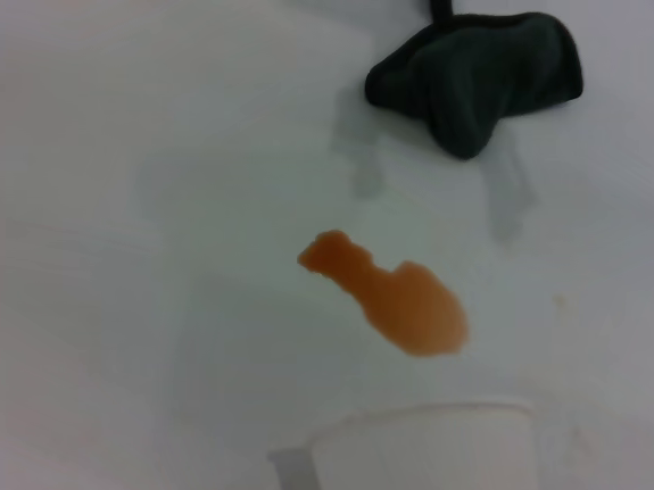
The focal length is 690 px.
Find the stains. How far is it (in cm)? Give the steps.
Position in the image: (394, 298)
Edges: (324, 231), (459, 349)
Size in the image = √((459 − 324)² + (349 − 231)²) = 179 px
True size ≈ 8.0 cm
Distance from the camera = focal length × true size ÷ size in the image = 690 × 8.0 ÷ 179 = 30.8 cm
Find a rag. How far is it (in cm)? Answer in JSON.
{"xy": [479, 74], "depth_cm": 35.4}
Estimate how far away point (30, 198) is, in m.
0.305
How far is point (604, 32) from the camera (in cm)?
43.9
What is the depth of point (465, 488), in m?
0.263
